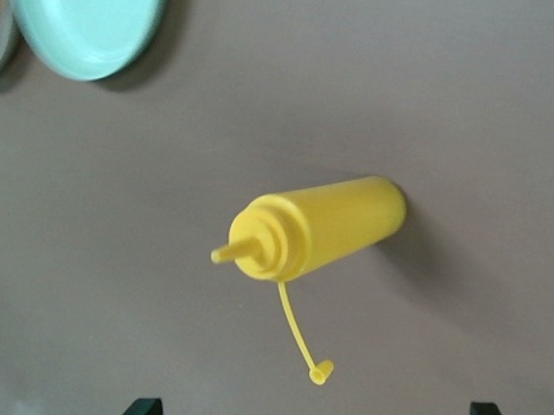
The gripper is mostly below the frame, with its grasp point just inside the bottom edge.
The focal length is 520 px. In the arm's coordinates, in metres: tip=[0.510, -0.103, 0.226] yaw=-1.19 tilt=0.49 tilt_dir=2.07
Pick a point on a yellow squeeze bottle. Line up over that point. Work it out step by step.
Yellow squeeze bottle: at (291, 233)
Spot straight below the gripper: (489, 259)
Gap right in the image ≈ -0.069 m
Gap up in the image ≈ 0.038 m
Image right, in the arm's axes = (cos(yaw), sin(yaw)) = (cos(-1.19), sin(-1.19)) = (0.372, -0.928)
Image up, in the arm's axes = (-sin(yaw), cos(yaw)) = (0.928, 0.372)
Move = gap right * image right + gap up * image up = -0.069 * (0.372, -0.928) + 0.038 * (0.928, 0.372) = (0.010, 0.078) m
New position = tip + move = (0.510, -0.103) + (0.010, 0.078) = (0.520, -0.025) m
Distance to move = sqrt(0.010^2 + 0.078^2) = 0.079 m
Lined up already (within 0.02 m)? 0.079 >= 0.02, so no
